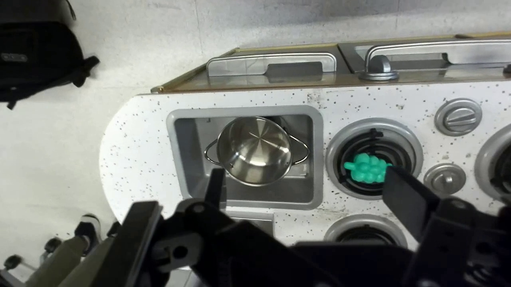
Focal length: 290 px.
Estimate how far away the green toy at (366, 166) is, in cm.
42.0
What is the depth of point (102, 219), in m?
1.560
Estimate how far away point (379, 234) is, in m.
0.499
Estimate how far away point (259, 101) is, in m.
0.450
